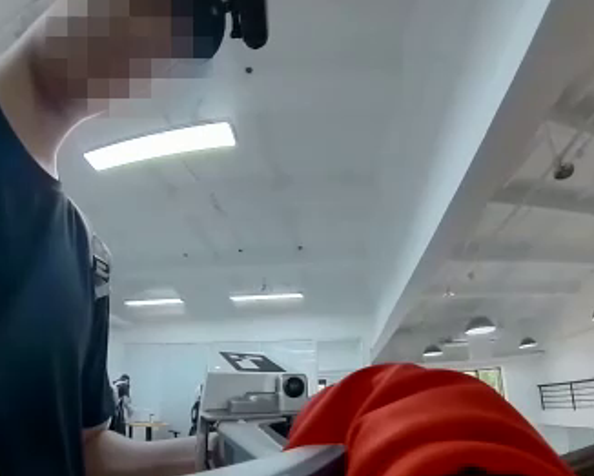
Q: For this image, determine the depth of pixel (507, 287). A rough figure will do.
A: about 455 centimetres
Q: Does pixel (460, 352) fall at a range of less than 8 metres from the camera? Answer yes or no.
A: yes
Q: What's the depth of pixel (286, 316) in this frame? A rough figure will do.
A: about 555 centimetres
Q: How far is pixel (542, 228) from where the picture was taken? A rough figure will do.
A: about 346 centimetres
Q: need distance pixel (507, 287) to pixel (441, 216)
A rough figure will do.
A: about 476 centimetres
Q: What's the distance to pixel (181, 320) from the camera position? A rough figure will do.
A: about 593 centimetres
